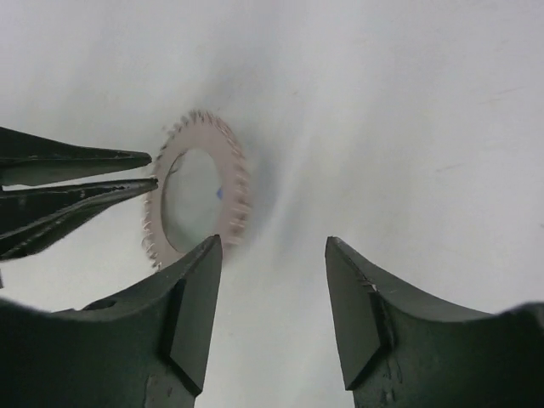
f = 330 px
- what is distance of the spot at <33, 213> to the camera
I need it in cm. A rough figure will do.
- ~15 cm
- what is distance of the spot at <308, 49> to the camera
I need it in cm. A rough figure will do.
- ~33 cm
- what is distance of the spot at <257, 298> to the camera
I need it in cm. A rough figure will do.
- ~32 cm
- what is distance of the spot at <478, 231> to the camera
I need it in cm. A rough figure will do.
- ~31 cm
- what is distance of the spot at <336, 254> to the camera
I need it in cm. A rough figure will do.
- ~13 cm
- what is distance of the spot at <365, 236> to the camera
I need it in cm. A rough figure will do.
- ~32 cm
